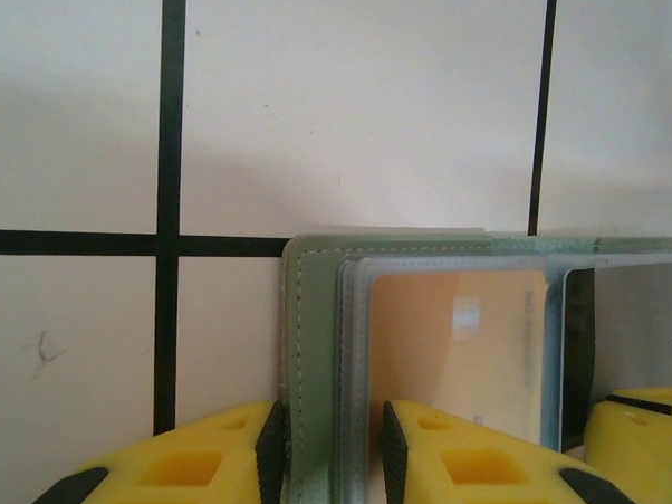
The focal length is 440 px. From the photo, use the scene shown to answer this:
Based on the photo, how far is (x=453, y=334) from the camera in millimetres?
108

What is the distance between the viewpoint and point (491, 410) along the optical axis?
116 millimetres

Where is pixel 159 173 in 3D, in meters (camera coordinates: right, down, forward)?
(-0.032, -0.014, 0.078)

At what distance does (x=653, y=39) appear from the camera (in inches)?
5.89

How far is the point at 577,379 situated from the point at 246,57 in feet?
0.408

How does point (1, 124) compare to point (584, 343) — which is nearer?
point (1, 124)

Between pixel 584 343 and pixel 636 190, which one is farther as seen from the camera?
pixel 636 190

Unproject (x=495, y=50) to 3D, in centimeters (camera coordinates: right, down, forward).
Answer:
(4.1, -5.2, 11.5)

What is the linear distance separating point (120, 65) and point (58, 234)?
0.030m

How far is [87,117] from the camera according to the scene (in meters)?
0.072

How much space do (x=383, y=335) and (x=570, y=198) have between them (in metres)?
0.080

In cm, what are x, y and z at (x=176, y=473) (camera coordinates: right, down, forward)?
(-2.6, 3.6, 7.1)

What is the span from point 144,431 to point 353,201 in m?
0.062

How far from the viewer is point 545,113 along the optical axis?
0.127 meters

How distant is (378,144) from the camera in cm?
10.0

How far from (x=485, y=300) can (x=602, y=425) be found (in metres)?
0.050

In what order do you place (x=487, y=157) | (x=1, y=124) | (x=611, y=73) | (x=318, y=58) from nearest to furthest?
(x=1, y=124), (x=318, y=58), (x=487, y=157), (x=611, y=73)

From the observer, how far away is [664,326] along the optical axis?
0.158 metres

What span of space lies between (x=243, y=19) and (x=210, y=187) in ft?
0.106

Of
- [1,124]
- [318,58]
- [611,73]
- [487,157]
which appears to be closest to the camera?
[1,124]

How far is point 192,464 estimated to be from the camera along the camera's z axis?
2.77 inches

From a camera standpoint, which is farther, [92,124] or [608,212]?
[608,212]

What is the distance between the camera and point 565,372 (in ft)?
0.418
